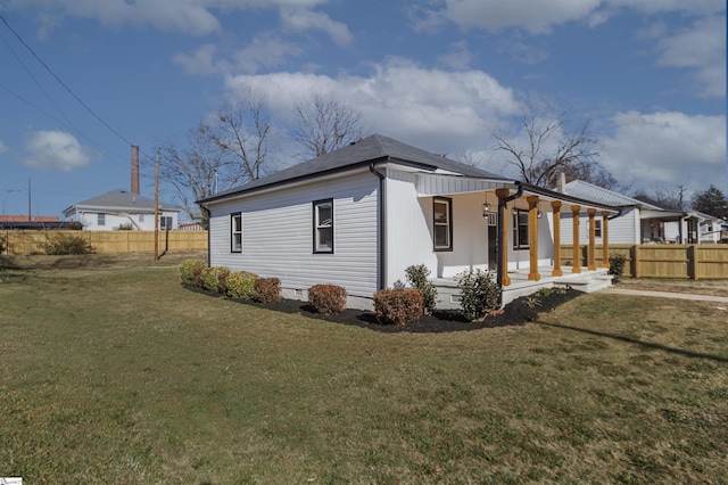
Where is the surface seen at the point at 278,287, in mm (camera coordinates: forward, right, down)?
(10969, -2284, 1195)

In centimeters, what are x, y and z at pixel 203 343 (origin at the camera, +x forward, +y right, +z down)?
(655, -256, 160)

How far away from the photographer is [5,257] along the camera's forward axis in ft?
78.7

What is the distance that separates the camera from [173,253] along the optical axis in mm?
28891

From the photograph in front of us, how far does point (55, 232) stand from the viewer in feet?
88.7

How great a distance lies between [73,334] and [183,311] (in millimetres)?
2716

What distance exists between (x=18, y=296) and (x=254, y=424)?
1207 cm

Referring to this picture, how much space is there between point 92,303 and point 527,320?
10887mm

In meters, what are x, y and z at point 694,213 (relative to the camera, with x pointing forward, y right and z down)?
(24.11, 19.32, -1.70)

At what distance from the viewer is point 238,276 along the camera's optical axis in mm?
11953

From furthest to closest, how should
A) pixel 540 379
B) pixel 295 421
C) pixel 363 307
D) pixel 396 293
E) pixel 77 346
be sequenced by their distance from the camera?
pixel 363 307 > pixel 396 293 > pixel 77 346 > pixel 540 379 > pixel 295 421

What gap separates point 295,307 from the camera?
32.8 feet

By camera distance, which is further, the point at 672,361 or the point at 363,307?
the point at 363,307

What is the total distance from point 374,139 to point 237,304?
599 centimetres

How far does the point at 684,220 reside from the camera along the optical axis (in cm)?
2584

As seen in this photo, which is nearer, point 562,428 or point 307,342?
point 562,428

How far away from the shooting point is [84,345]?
250 inches

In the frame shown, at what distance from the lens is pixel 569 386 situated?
4.41 meters

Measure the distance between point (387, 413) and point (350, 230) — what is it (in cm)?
604

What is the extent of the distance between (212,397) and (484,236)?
9.10 m

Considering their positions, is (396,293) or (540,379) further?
(396,293)

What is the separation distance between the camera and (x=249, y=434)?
334 centimetres

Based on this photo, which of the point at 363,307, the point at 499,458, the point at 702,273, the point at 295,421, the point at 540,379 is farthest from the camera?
the point at 702,273
